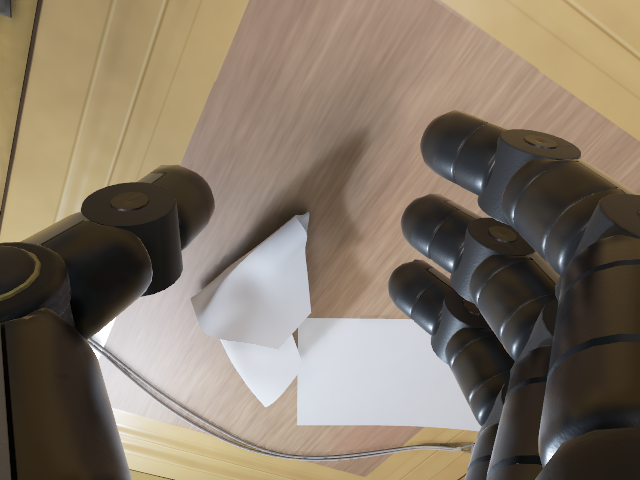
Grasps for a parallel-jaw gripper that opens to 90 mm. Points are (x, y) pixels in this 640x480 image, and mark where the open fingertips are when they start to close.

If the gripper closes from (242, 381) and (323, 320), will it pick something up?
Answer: Yes

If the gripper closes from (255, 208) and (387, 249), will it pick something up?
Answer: No

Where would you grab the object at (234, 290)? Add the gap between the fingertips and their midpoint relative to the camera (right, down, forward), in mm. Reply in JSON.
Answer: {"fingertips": [[213, 263], [320, 332]], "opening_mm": 90, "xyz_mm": [-32, 40, 285]}

